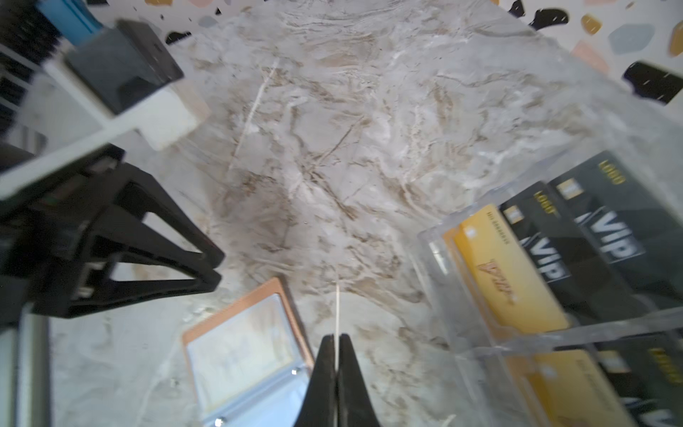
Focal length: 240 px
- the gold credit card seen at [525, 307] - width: 42 millimeters
